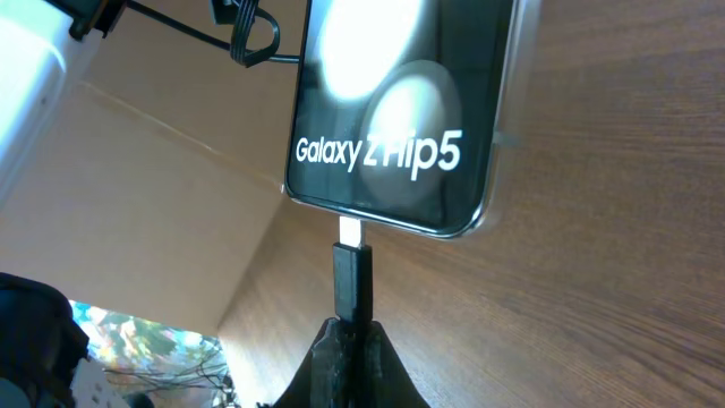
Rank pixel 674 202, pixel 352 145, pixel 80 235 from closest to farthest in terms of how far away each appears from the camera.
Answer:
pixel 352 145, pixel 674 202, pixel 80 235

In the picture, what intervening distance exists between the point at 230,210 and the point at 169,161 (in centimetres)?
16.5

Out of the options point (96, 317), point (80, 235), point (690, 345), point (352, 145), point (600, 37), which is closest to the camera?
point (352, 145)

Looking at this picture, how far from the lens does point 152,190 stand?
2.494ft

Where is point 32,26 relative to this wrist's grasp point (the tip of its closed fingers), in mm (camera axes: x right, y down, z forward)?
(-145, -113, 67)

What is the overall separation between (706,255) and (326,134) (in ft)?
0.998

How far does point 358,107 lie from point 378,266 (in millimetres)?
452

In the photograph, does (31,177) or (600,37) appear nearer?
(600,37)

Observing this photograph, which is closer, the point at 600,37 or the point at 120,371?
the point at 600,37

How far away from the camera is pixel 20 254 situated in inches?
27.20

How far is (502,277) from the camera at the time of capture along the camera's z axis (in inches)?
14.50

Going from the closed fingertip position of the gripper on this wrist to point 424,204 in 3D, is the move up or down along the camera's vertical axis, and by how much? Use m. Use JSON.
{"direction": "up", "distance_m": 0.035}

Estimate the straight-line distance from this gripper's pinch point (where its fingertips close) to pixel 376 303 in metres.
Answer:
0.410

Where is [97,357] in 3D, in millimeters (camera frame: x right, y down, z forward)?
(-1538, 910, 2143)

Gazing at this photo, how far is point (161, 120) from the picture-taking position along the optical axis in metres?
0.740

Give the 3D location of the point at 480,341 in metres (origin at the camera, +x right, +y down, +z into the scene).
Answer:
(0.119, 0.135, 0.358)

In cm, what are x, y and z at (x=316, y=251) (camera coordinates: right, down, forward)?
(-7.8, 8.8, 67.3)

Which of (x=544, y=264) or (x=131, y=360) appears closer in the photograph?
(x=544, y=264)

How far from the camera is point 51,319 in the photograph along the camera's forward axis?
0.253m

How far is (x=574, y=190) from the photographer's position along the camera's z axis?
34.9cm

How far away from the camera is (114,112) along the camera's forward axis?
2.304 feet

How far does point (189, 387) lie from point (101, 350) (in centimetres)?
55.5

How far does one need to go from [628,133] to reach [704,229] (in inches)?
4.27

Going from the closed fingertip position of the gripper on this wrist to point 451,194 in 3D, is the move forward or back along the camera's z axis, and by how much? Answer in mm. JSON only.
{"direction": "back", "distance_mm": 31}

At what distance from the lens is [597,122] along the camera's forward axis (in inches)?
14.19

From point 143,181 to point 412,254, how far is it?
1.933 ft

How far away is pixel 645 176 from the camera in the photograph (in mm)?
307
